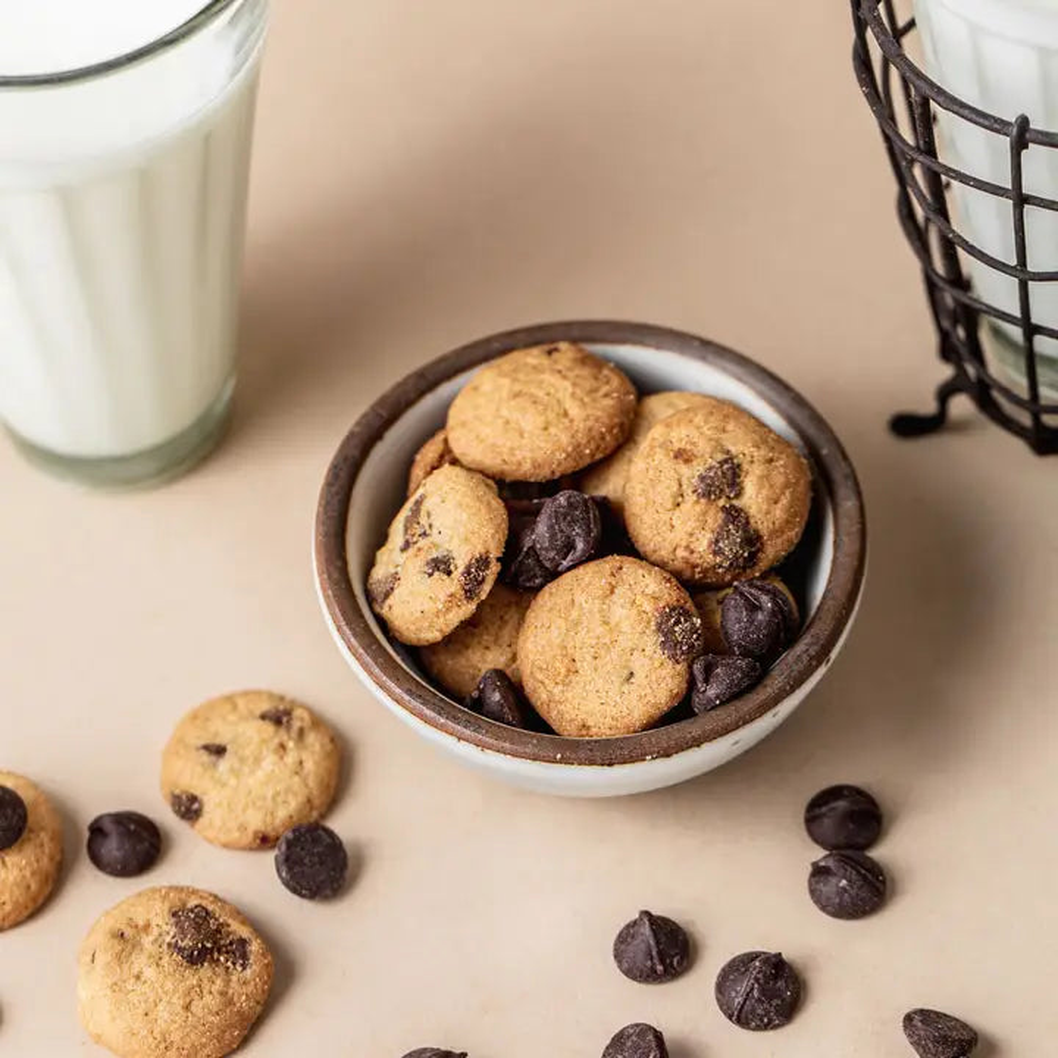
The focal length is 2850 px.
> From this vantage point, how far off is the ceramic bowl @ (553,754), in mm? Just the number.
461
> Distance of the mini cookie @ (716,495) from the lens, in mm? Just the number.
480
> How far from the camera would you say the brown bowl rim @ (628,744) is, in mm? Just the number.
462
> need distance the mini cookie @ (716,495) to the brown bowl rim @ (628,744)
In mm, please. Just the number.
47
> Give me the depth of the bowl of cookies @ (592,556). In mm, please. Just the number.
482
